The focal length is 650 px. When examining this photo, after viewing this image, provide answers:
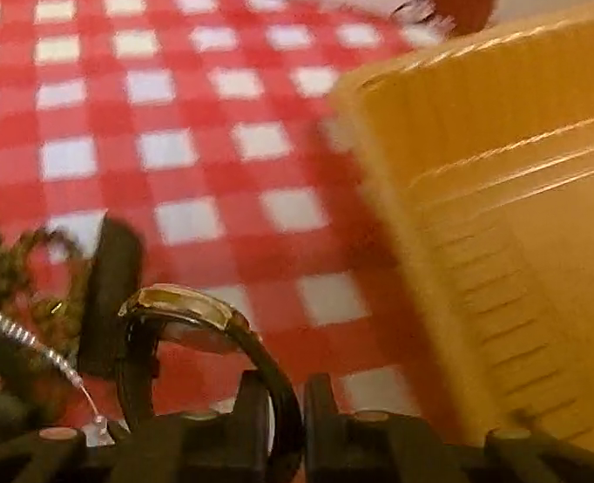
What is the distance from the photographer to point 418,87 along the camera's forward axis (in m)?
0.33

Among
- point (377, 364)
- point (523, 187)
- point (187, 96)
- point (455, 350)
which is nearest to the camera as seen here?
point (455, 350)

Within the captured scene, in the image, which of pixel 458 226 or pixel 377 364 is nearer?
pixel 377 364

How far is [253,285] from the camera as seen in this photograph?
0.29 meters

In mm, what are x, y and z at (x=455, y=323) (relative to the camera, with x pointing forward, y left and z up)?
(231, -58, -30)

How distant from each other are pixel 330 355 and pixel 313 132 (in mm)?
150

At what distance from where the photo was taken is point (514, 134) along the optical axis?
1.171 ft

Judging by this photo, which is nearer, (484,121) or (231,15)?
(484,121)

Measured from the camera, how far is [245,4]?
470 millimetres

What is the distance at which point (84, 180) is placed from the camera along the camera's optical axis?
317 mm

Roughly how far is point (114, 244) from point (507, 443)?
21.5cm

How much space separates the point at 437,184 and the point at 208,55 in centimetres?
17.3

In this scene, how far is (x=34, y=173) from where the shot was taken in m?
0.31

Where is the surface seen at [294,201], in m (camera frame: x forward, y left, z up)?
(0.336, 0.001, 0.021)

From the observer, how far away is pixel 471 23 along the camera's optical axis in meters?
0.49

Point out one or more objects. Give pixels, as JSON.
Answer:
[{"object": "watch", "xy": [190, 321]}]

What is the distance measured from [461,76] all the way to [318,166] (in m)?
0.09

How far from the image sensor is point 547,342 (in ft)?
0.95
